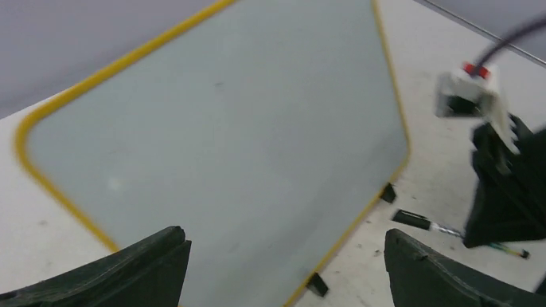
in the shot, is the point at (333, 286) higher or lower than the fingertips Lower
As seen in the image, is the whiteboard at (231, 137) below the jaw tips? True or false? False
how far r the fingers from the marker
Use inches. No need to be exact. 13
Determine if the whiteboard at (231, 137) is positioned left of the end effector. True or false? True
